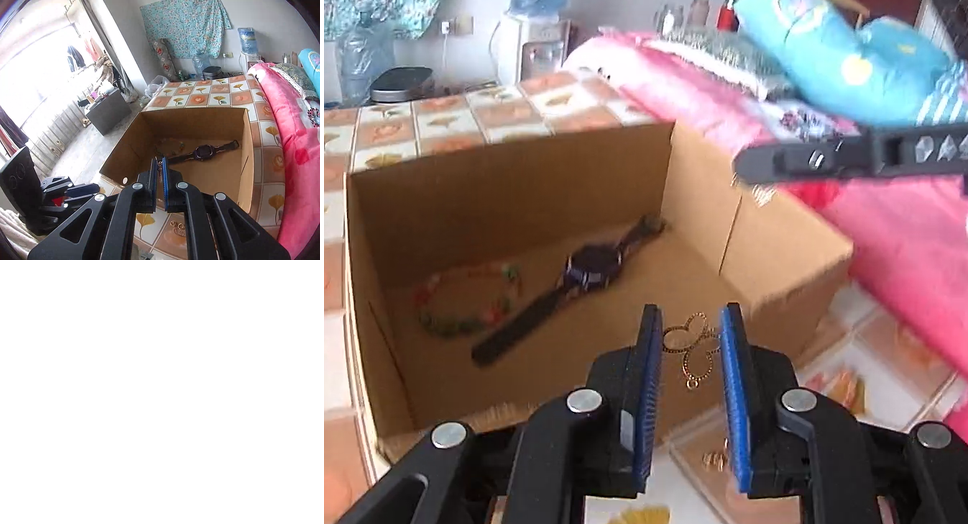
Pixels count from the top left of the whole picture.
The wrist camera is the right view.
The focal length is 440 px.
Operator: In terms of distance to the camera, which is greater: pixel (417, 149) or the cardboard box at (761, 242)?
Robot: pixel (417, 149)
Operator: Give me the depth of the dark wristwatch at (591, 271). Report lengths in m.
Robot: 0.373
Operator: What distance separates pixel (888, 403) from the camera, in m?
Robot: 0.310
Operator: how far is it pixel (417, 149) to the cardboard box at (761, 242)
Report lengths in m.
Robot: 0.455
